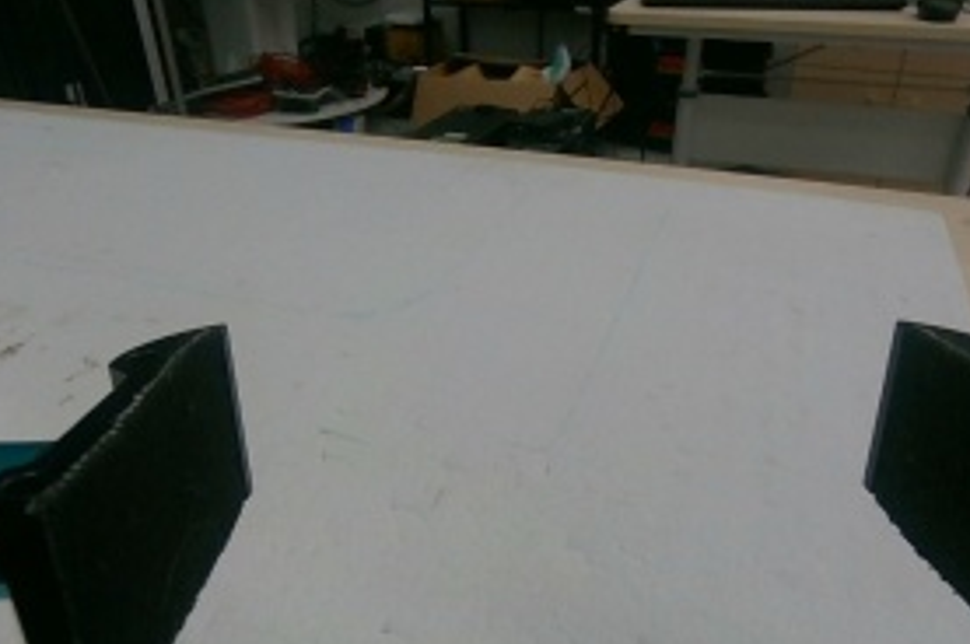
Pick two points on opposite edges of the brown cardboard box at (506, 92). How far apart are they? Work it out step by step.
True span ≈ 67.6 cm
Edges: (418, 92), (611, 92)
Apparent span = 611 - 418 = 193 px
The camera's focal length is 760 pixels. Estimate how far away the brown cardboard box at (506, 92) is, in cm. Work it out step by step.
Depth = focal length * true span / apparent span = 760 * 67.6 / 193 = 266.2 cm
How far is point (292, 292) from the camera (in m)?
0.297
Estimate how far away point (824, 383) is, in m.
0.242
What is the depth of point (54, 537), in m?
0.062
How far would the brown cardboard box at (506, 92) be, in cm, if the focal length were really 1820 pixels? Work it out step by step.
Depth = focal length * true span / apparent span = 1820 * 67.6 / 193 = 637.5 cm
